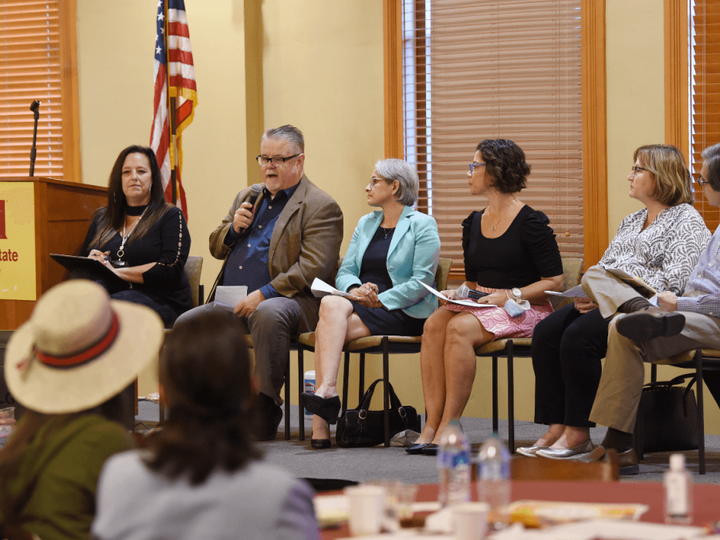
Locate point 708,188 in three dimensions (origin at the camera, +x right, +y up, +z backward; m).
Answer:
(1.39, 0.33, -7.11)

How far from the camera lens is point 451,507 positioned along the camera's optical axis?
2.89m

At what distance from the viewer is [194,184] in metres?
11.7

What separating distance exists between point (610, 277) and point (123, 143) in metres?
5.65

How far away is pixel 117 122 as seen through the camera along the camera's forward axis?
39.9 feet

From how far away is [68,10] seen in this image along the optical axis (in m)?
12.3

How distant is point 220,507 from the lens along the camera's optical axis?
214 centimetres

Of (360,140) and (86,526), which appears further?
(360,140)

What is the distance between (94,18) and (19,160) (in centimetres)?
127

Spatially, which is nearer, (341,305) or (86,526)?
(86,526)

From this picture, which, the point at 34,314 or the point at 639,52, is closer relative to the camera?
the point at 34,314

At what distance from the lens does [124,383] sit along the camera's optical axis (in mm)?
2765

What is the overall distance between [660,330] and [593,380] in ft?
2.46

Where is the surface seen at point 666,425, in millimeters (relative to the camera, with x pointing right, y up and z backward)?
(1304, -662, -7576)

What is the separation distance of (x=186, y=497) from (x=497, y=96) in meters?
8.50

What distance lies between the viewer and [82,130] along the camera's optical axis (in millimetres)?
12310

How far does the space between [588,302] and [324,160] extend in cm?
399

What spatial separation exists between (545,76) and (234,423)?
321 inches

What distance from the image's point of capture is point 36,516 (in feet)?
8.89

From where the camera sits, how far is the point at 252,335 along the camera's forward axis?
8616 millimetres

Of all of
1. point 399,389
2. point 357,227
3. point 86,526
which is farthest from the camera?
point 399,389

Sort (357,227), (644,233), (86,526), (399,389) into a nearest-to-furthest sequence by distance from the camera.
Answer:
(86,526) → (644,233) → (357,227) → (399,389)

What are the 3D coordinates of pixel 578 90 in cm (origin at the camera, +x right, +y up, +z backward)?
(123, 101, -1005)
